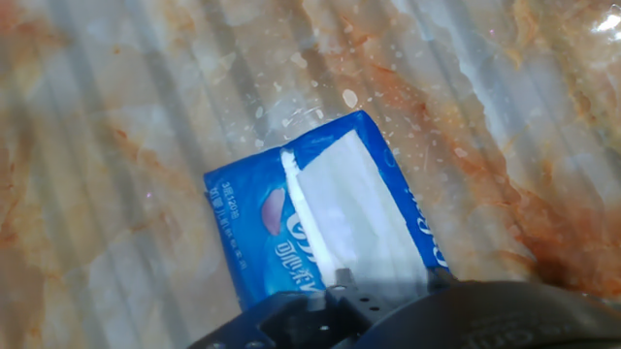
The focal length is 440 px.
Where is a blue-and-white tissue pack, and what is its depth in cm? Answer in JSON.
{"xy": [317, 213], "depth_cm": 19.8}
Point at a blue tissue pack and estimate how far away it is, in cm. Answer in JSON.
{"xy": [268, 251], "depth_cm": 19.6}
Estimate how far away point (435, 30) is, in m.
0.267
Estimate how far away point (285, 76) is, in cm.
26.7
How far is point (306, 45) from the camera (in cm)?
26.9
